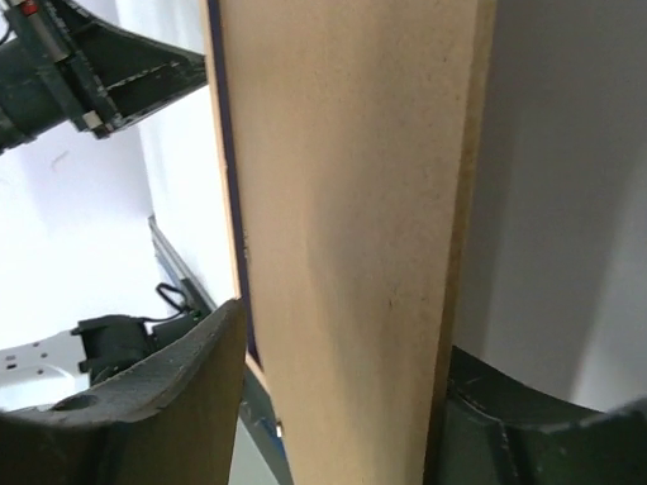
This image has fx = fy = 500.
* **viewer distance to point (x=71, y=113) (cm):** 30.6
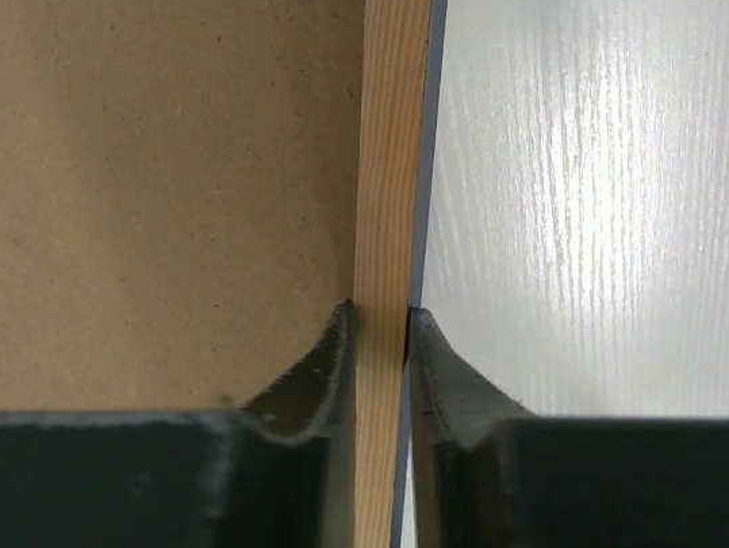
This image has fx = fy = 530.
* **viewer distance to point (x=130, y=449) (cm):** 3.3
